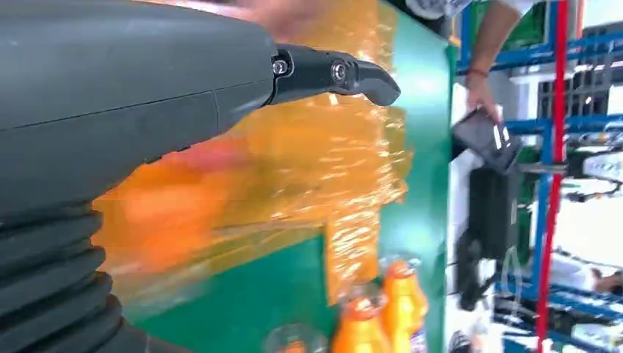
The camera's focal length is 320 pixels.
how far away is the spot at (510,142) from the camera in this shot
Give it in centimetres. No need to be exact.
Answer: 78 cm
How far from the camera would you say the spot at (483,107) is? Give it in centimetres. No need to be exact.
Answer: 80 cm
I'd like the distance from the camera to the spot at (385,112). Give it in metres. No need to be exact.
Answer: 0.47 m
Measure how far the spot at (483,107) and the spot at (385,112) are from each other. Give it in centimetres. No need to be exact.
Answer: 47 cm
